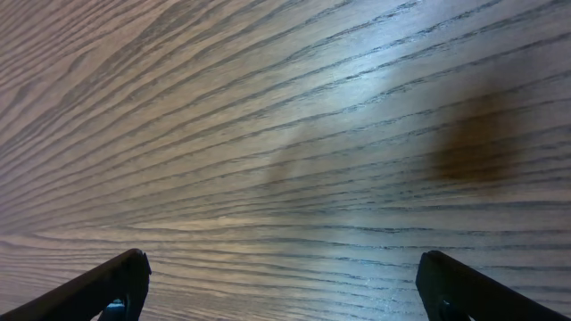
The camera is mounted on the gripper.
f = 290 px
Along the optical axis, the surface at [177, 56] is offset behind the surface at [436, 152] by 39 millimetres.
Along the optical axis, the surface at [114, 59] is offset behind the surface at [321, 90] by 45 millimetres.
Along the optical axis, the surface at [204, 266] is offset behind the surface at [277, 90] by 51 millimetres.
